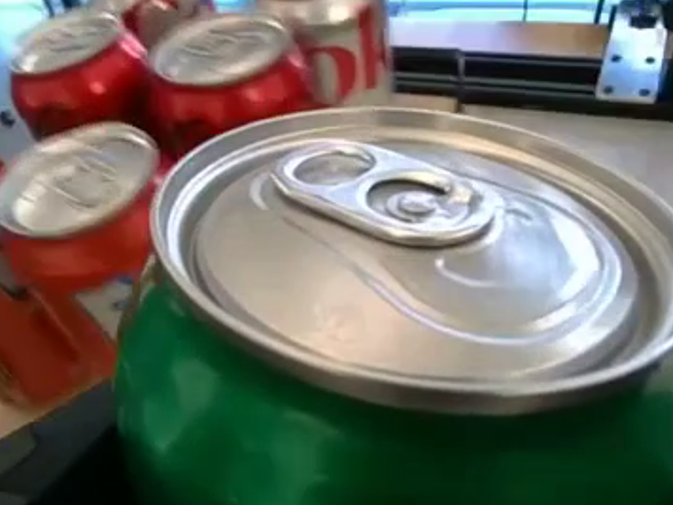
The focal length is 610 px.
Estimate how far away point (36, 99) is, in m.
0.256
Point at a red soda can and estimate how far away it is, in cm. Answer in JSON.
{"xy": [231, 69], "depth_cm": 22.7}
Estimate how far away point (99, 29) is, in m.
0.272
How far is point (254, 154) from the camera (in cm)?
9.0
